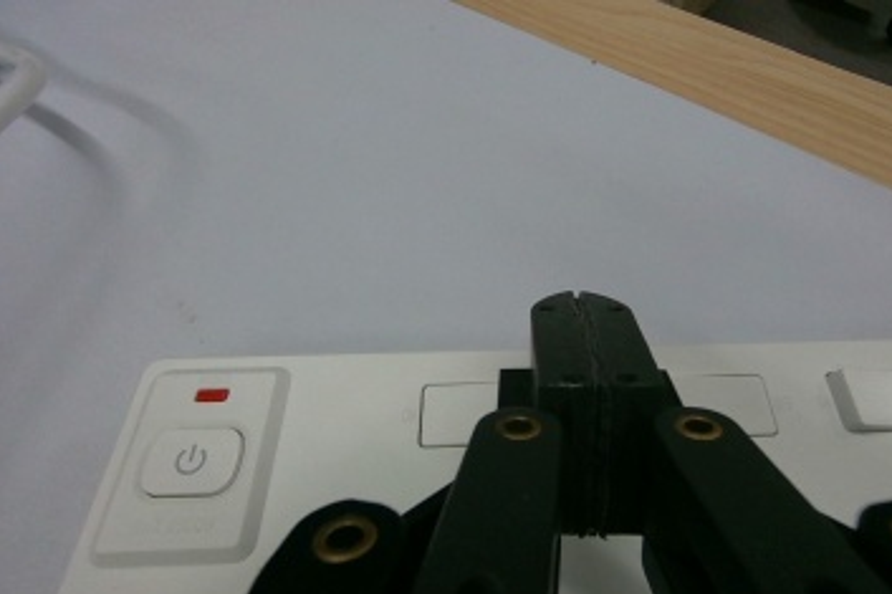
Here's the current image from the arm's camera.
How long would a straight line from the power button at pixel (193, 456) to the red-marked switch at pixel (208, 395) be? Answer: 1.3 centimetres
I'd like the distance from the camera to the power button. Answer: 10.7 centimetres
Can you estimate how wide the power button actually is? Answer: 1.8 centimetres
